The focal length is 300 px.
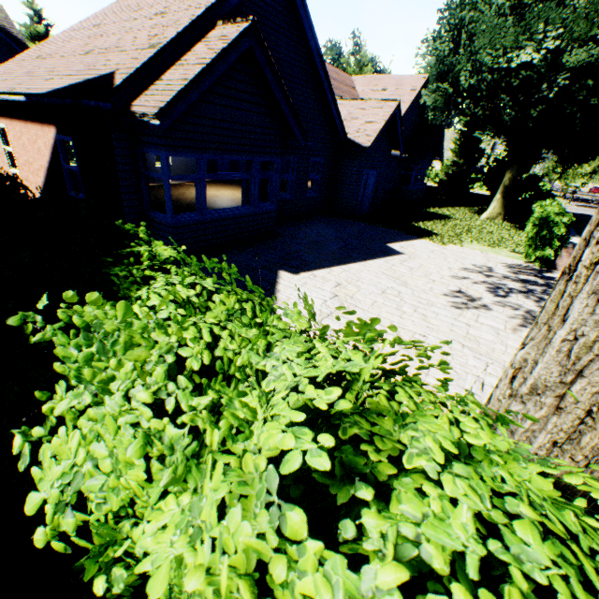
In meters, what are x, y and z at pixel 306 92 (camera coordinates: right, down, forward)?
(0.27, -7.86, 11.35)

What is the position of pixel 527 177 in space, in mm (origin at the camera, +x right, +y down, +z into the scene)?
(18512, -9921, 24328)

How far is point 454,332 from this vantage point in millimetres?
6066

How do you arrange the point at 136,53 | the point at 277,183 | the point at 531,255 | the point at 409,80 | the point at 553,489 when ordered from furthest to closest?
the point at 409,80, the point at 531,255, the point at 277,183, the point at 136,53, the point at 553,489

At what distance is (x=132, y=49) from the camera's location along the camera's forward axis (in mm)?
7090

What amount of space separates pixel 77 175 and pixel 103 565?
18.2 m

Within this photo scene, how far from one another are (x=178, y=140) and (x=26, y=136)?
6641 millimetres

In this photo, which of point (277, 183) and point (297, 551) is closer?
point (297, 551)

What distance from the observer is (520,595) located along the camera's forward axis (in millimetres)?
601

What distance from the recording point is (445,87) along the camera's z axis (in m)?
15.8

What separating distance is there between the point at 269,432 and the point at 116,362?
2.08 ft

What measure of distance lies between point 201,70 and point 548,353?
7.54m

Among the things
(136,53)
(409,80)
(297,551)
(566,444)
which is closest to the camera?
(297,551)

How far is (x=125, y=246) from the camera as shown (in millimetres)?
2562

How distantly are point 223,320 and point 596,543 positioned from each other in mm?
1623

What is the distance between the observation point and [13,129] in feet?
32.6

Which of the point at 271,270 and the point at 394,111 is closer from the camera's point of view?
the point at 271,270

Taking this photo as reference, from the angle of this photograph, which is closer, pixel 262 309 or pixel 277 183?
pixel 262 309

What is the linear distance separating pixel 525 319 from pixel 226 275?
754 cm

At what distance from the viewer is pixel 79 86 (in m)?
6.84

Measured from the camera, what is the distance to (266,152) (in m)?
9.16

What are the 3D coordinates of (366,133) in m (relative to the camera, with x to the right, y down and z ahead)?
(3.06, -7.60, 13.70)

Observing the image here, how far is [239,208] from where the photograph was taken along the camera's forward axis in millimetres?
14461
